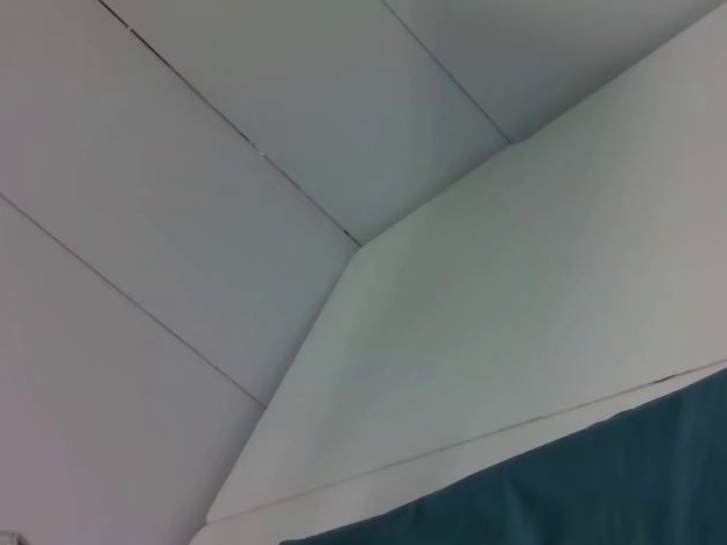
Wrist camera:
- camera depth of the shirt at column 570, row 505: 44 cm.
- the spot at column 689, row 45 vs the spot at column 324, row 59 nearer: The spot at column 689, row 45.
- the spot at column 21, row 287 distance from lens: 92 cm.
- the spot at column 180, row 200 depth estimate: 109 cm.
